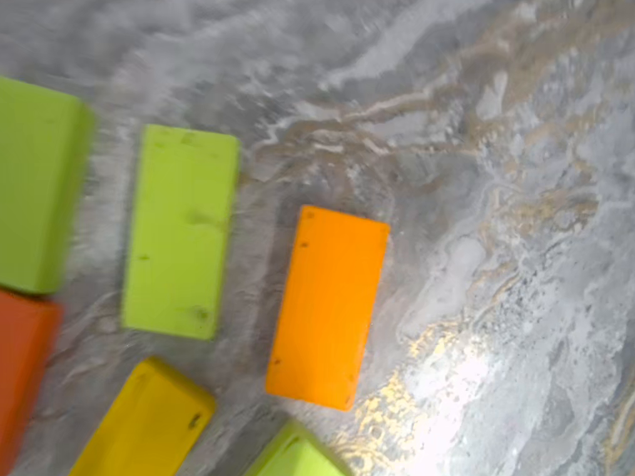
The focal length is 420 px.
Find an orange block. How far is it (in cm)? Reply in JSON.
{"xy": [326, 311], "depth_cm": 13.1}
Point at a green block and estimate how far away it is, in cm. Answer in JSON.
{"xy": [34, 134], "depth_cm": 12.8}
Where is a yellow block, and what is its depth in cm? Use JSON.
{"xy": [159, 413], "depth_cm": 13.3}
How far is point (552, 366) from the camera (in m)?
0.143
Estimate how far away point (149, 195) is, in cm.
12.7
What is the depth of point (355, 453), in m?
0.148
